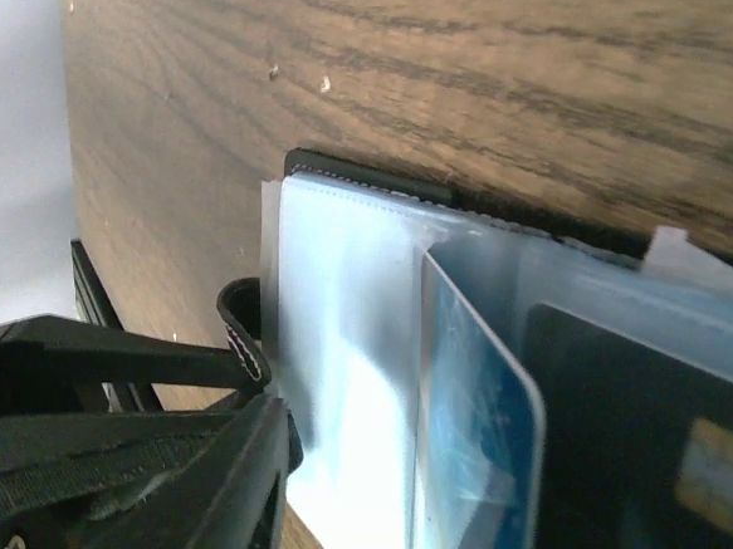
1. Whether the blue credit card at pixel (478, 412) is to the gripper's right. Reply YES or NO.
YES
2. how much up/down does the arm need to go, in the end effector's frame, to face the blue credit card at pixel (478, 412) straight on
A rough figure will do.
up: 2 centimetres
